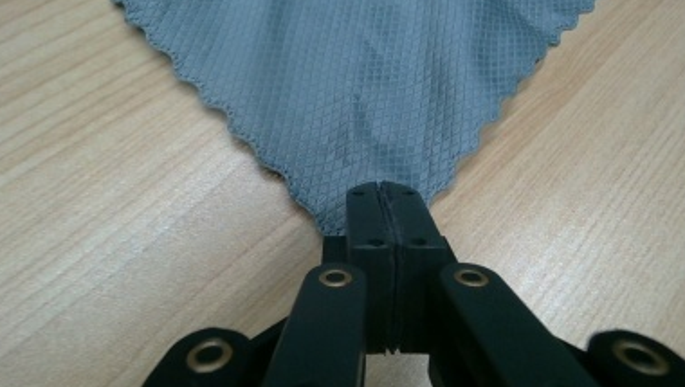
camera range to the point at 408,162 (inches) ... 4.2
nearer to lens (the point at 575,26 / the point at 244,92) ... point at 244,92
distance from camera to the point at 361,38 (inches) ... 5.1
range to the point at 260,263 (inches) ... 4.3
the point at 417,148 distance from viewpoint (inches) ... 4.3
